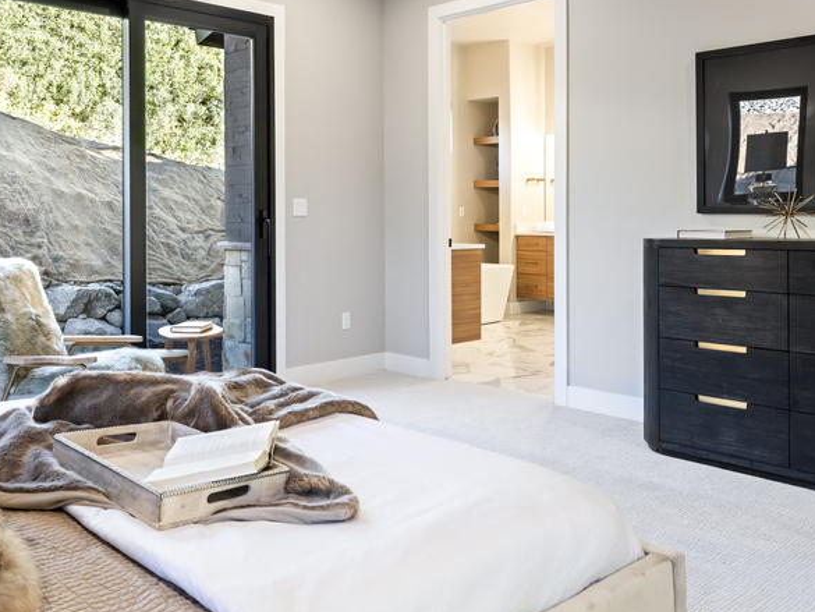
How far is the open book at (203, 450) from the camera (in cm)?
152.1
